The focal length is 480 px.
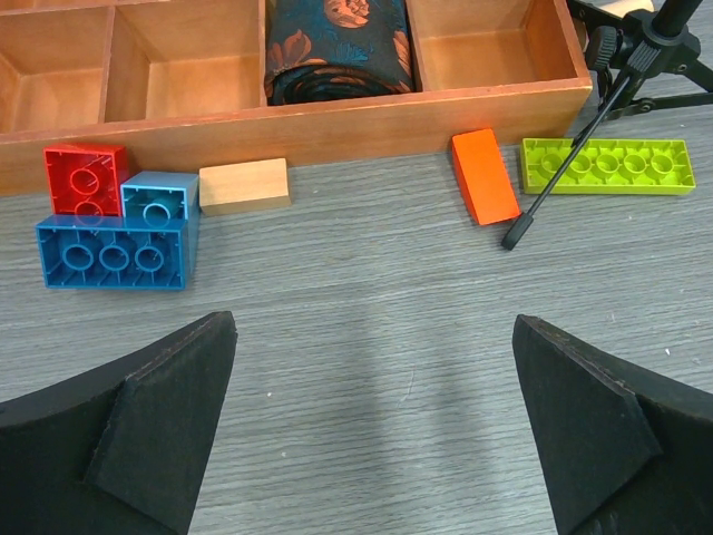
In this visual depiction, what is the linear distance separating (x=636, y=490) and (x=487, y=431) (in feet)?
0.543

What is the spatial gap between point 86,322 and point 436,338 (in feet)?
0.617

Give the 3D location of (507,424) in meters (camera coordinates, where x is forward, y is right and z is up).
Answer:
(0.236, 0.076, -0.078)

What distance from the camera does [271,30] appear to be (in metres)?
0.249

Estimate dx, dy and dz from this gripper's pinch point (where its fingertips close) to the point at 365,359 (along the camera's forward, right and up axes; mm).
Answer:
(102, 1, -29)

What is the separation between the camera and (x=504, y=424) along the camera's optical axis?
237 millimetres

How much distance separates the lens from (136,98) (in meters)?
0.294

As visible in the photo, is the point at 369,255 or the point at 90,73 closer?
the point at 369,255

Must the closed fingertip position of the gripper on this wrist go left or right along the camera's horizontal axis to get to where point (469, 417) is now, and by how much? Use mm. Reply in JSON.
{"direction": "right", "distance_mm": 52}

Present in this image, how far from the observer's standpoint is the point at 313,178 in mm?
289

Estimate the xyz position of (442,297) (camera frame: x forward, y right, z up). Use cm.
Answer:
(26.1, 4.7, -1.6)

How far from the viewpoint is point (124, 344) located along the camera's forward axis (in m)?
0.260

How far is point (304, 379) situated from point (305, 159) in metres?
0.127

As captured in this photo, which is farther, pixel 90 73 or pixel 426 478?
pixel 90 73

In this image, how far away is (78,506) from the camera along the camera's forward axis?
76 millimetres

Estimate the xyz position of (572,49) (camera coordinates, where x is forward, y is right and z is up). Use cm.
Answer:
(25.6, 11.8, 11.9)

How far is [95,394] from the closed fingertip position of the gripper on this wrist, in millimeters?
81

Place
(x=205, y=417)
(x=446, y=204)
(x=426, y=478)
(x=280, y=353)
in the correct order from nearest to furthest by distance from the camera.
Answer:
(x=205, y=417) → (x=426, y=478) → (x=280, y=353) → (x=446, y=204)

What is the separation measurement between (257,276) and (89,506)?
0.638 feet

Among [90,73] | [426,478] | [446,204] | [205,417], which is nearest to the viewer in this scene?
[205,417]

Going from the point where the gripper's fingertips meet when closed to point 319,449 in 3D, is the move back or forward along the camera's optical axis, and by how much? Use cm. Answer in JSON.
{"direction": "forward", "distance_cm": 8.8}

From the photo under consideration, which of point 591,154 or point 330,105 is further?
point 591,154

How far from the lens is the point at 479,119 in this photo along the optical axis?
26.5 centimetres

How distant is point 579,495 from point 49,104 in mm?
354

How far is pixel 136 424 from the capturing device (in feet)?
0.304

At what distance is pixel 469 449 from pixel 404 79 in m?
0.191

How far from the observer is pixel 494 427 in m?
0.236
